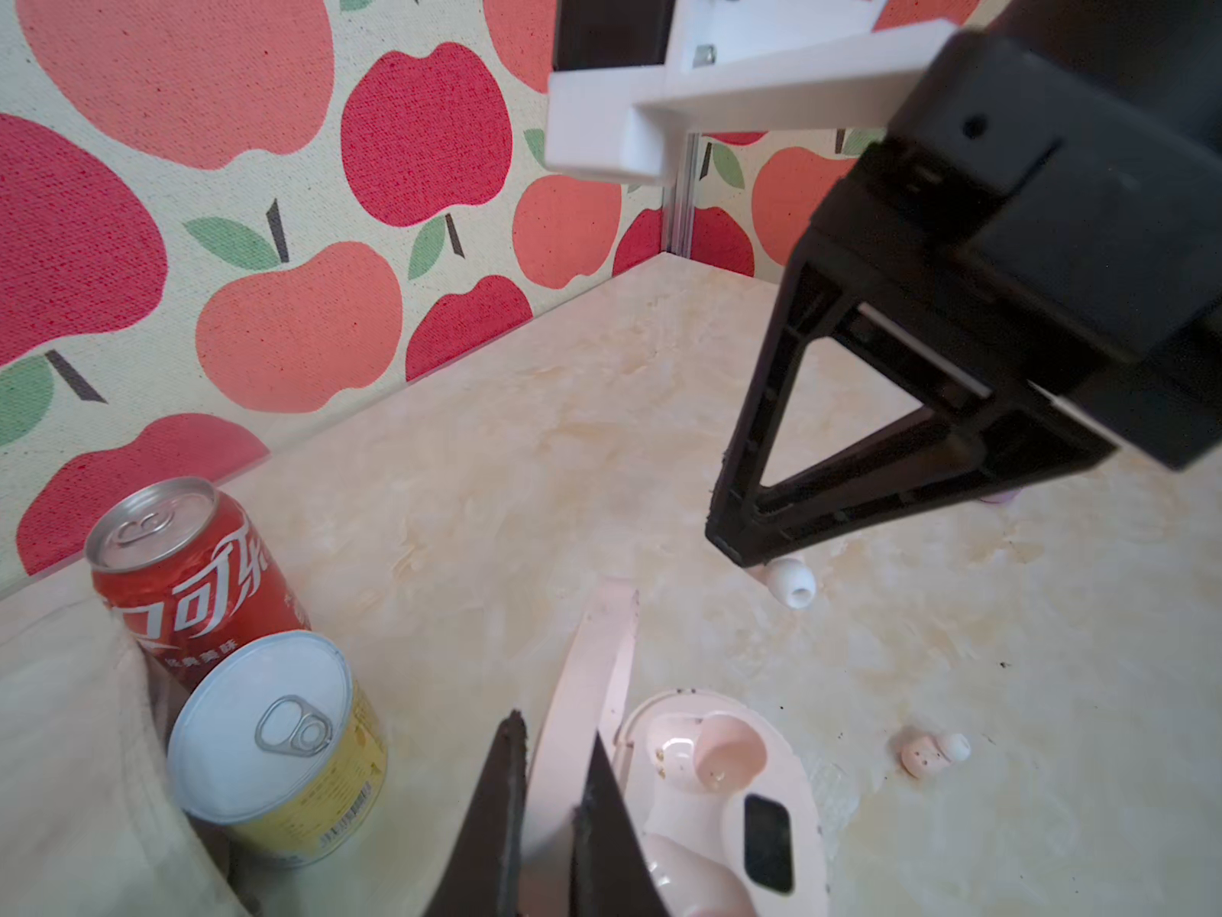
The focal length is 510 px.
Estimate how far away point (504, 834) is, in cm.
6.7
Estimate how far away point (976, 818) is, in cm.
22.8
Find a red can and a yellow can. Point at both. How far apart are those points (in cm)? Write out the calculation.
Red can: pixel (186, 575), depth ≈ 22.3 cm
Yellow can: pixel (278, 753), depth ≈ 21.0 cm
Difference across the image ≈ 8.0 cm
Depth difference = 22.3 − 21.0 = 1.3 cm
Straight-line distance = √(difference across the image² + depth difference²) = √(8.0² + 1.3²) = 8.1 cm
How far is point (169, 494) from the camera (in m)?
0.246
